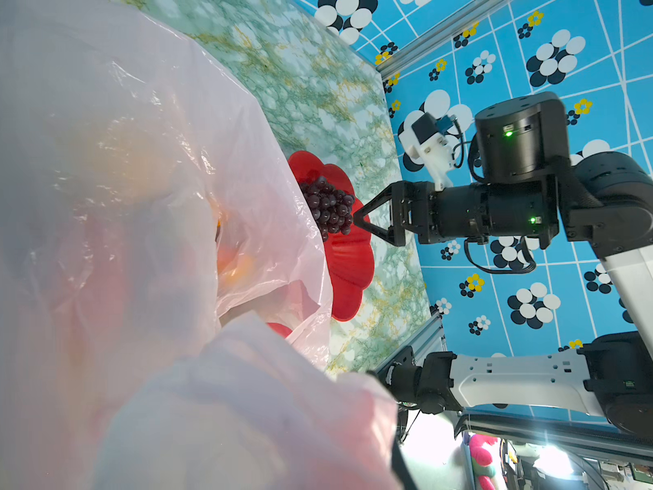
d(the surface at (600, 108), the surface at (519, 303))	46.7 centimeters
camera-to-surface at (587, 212) distance	19.8 centimeters
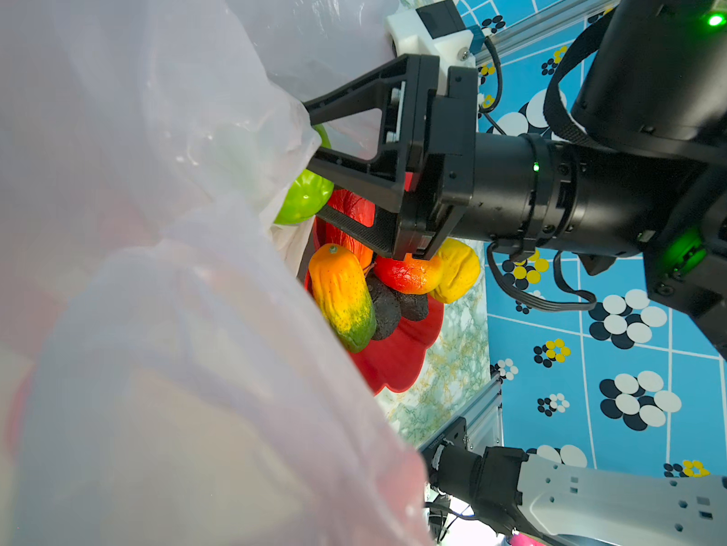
d(the surface at (455, 214), the surface at (594, 181))	6.7 centimeters
camera-to-surface at (694, 319) distance	13.7 centimeters
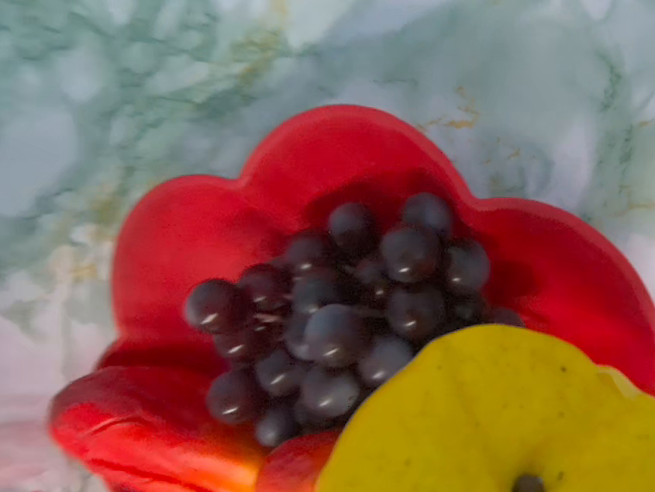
d(the surface at (225, 297), the surface at (308, 393))	4.7 centimeters
camera-to-surface at (250, 133) distance	25.8 centimeters
